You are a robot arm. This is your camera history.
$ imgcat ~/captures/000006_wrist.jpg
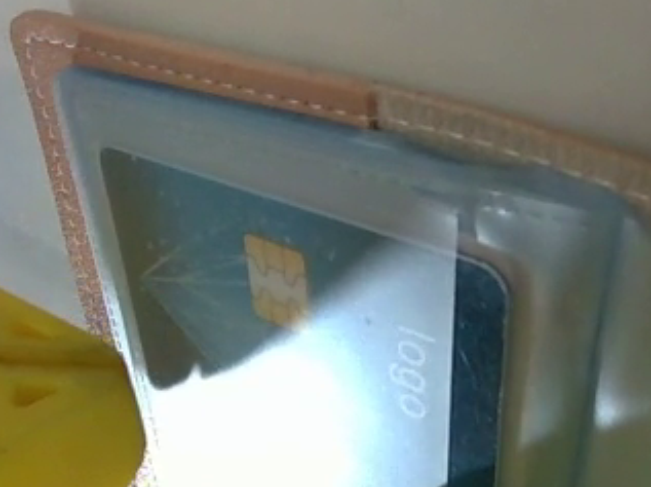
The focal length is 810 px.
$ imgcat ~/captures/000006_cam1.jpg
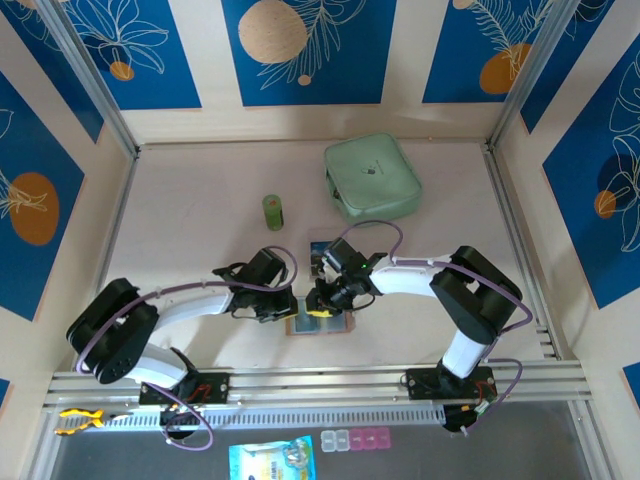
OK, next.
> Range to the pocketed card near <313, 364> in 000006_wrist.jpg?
9.4 centimetres
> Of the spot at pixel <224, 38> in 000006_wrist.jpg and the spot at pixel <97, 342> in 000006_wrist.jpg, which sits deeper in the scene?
the spot at pixel <97, 342> in 000006_wrist.jpg
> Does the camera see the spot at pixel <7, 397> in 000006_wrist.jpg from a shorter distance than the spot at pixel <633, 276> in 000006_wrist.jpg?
no
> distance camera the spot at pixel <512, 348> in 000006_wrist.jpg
7.2 centimetres
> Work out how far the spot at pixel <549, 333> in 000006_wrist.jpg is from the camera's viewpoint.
7.0 centimetres
